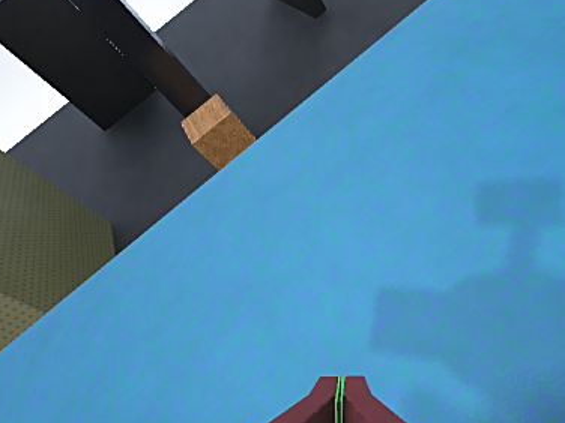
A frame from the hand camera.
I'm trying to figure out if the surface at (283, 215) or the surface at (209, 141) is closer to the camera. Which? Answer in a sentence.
The surface at (283, 215) is nearer the lens.
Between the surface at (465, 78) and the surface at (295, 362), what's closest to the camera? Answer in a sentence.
The surface at (295, 362) is the nearer one.
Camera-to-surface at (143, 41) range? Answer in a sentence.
It's about 1737 millimeters away.
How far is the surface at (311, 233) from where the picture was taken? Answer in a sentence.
The camera is 371 millimeters from the surface at (311, 233).
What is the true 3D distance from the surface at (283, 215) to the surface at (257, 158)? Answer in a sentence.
It's about 103 millimeters.
